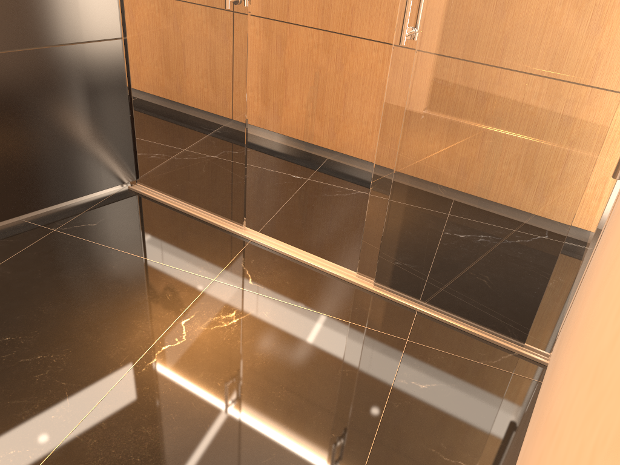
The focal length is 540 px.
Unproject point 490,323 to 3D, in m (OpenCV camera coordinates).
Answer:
(0.83, 0.41, 2.46)

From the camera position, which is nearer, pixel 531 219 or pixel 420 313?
pixel 531 219

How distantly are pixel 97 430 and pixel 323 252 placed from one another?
1.50 metres

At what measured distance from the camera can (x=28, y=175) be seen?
2920mm

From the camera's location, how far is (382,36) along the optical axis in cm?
346

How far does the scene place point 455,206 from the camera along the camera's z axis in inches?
91.0

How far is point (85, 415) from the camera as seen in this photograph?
196 centimetres

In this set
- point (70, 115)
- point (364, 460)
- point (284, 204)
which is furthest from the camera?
point (284, 204)

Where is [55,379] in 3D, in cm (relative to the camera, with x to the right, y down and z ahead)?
(-99, 57, 209)

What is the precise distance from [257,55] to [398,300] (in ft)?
7.56

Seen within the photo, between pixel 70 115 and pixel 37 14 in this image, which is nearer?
pixel 37 14

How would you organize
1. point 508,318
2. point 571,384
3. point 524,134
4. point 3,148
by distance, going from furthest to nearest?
point 3,148
point 508,318
point 524,134
point 571,384

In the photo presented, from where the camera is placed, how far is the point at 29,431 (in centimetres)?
189

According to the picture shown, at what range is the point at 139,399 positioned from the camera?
80.5 inches

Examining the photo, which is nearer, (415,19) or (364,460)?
(364,460)

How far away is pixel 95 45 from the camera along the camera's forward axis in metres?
2.90

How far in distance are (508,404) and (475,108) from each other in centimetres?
120

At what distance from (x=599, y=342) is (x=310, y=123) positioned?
3.23 metres

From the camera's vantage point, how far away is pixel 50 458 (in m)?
1.81

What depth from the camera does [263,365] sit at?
225cm

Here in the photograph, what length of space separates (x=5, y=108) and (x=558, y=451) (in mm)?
2810

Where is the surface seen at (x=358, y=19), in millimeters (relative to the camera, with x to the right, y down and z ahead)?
(313, -1390, 3496)

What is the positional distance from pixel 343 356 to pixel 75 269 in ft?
4.65
